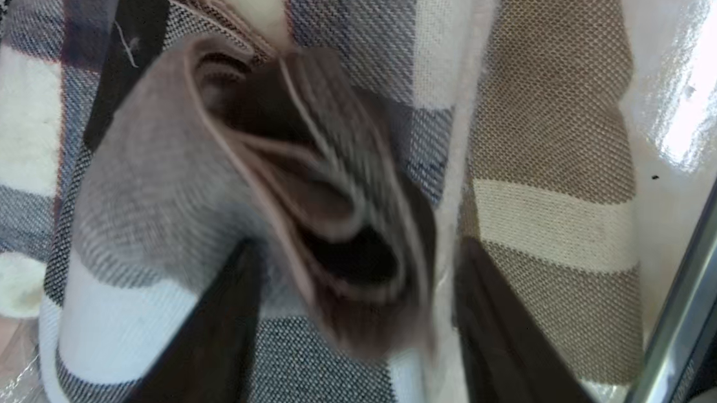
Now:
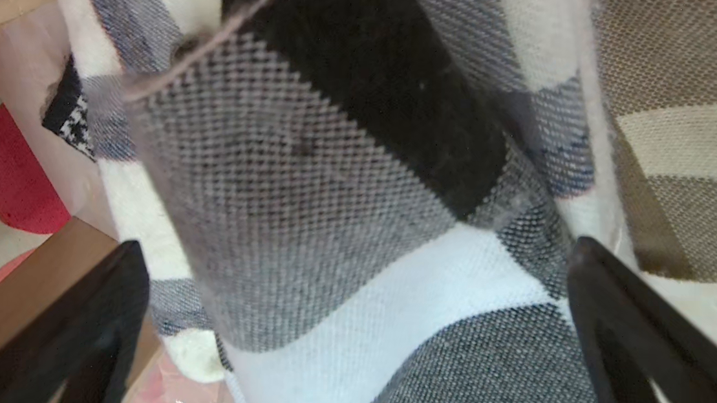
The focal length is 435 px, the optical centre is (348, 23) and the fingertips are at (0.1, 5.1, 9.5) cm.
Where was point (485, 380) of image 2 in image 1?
[290, 363]
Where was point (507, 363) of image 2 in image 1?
[315, 347]
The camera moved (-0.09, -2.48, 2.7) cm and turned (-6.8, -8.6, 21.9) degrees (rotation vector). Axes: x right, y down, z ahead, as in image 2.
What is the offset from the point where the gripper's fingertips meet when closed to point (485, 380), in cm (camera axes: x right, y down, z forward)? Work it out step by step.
Same point in image 1: (290, 363)
Lens distortion: small
With the camera's turn undone = (290, 363) rotated by (6.8, 8.6, -21.9) degrees = (469, 277)
Disparity in y = 277 − 380 = -103 px
Pixels from centre = 277 − 23 = 254 px
Depth = (focal length × move down − pixels from centre × move ahead) / disparity = (435 × (-2.48) − 254 × 2.7) / (-103) = (-1078.8 − 685.8) / (-103) = -1764.6 / (-103) = 17.1 cm
Right of the camera ≈ 5.4 cm
Down from the camera ≈ 13.1 cm
Offset = (right, down, depth) − fingertips = (5.4, 13.1, 17.1) − (0.1, 5.1, 9.5) = (5.3, 8.0, 7.6) cm
Would closing now pinch that exact spot? no
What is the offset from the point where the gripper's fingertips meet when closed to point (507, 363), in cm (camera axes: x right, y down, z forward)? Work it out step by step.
Same point in image 1: (315, 347)
Lens distortion: small
With the camera's turn undone = (315, 347) rotated by (6.8, 8.6, -21.9) degrees = (486, 257)
Disparity in y = 257 − 363 = -106 px
Pixels from centre = 257 − 23 = 234 px
Depth = (focal length × move down − pixels from centre × move ahead) / disparity = (435 × (-2.48) − 234 × 2.7) / (-106) = (-1078.8 − 631.8) / (-106) = -1710.6 / (-106) = 16.1 cm
Right of the camera ≈ 5.9 cm
Down from the camera ≈ 11.7 cm
Offset = (right, down, depth) − fingertips = (5.9, 11.7, 16.1) − (0.1, 5.1, 9.5) = (5.8, 6.6, 6.6) cm
Would closing now pinch that exact spot? no
